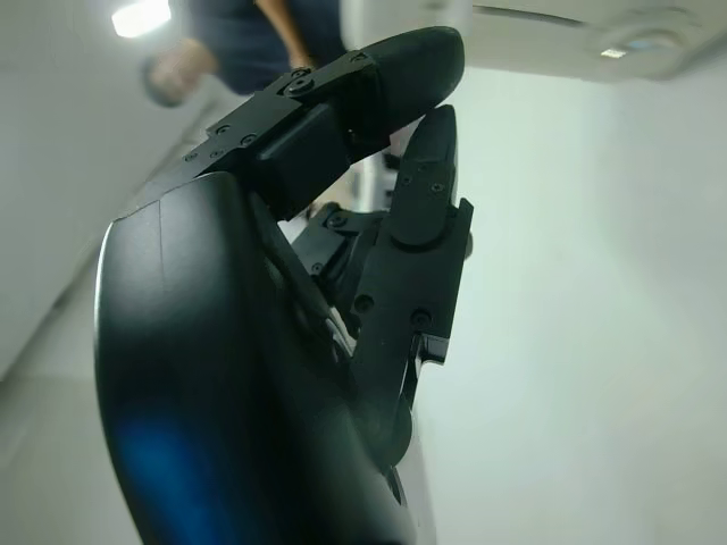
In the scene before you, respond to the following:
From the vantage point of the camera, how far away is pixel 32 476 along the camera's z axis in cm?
177.4

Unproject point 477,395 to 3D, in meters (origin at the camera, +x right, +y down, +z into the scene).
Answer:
(0.146, 0.157, 0.401)

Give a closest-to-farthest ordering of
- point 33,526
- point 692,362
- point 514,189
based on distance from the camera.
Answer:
point 692,362
point 514,189
point 33,526

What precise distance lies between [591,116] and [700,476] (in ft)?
0.684

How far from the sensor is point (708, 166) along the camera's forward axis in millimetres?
152

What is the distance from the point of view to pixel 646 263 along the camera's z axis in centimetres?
18.5

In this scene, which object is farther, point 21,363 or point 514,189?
point 21,363

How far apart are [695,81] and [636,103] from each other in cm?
3.2

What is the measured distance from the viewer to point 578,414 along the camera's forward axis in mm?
240

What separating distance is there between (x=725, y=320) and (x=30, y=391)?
9.707 ft

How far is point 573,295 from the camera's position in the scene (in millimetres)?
241

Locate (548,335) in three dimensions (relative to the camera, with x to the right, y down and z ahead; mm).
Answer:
(154, 58, 269)

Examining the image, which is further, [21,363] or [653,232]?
[21,363]

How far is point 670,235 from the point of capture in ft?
0.562

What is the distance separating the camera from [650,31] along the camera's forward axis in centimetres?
12.3

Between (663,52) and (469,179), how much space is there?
0.262 meters

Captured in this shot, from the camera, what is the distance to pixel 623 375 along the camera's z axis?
0.202m

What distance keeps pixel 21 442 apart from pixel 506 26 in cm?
284.8

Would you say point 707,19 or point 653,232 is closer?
point 707,19

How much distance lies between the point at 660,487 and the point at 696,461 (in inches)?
1.23

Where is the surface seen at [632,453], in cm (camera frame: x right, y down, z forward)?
(16.4, 11.3, 19.6)

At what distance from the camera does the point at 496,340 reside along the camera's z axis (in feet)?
1.144

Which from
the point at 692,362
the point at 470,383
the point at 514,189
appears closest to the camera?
the point at 692,362
